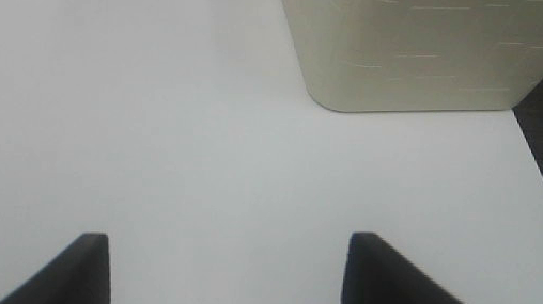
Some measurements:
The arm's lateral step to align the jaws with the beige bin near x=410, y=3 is 13.5 cm right.
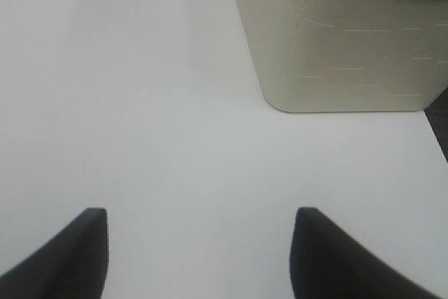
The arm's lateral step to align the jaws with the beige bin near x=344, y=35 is 13.8 cm right.
